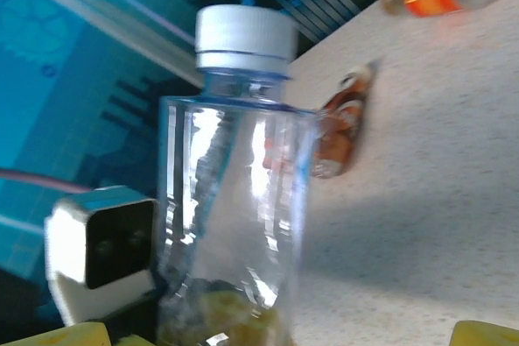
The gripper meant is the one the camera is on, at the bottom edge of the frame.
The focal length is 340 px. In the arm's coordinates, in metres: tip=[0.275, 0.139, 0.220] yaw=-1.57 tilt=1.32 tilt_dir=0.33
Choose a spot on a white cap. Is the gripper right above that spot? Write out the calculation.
White cap: pixel (238, 37)
Going straight down, the gripper lands: below the image
Offset right in the image: about 0.028 m
Offset up in the image: about 0.081 m
Image right, in the arm's axes = (cos(yaw), sin(yaw)) = (cos(-1.57), sin(-1.57)) = (0.001, -1.000)
Image up, in the arm's axes = (-sin(yaw), cos(yaw)) = (1.000, 0.001)
Move = offset right * image right + offset up * image up = 0.028 * (0.001, -1.000) + 0.081 * (1.000, 0.001) = (0.081, -0.028) m
Goal = tip + move = (0.275, 0.139) + (0.081, -0.028) = (0.356, 0.111) m
Distance to move = sqrt(0.081^2 + (-0.028)^2) = 0.086 m
Lined up (within 0.02 m)? 0.086 >= 0.02, so no
